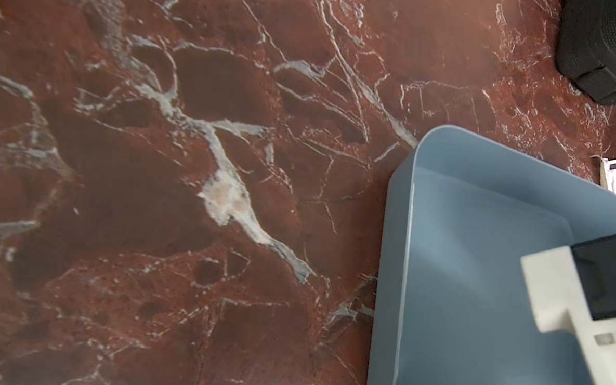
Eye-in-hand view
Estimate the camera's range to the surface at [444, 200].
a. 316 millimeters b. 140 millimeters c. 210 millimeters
c.
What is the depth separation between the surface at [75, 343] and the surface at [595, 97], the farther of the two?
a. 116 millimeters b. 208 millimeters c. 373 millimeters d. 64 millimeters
a.
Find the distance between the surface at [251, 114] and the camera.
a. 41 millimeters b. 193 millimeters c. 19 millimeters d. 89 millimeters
b.
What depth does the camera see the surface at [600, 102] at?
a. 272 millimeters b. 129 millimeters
a.
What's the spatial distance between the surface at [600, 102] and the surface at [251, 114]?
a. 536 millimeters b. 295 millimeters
b.
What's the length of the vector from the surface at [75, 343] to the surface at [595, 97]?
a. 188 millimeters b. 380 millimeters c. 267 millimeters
b.
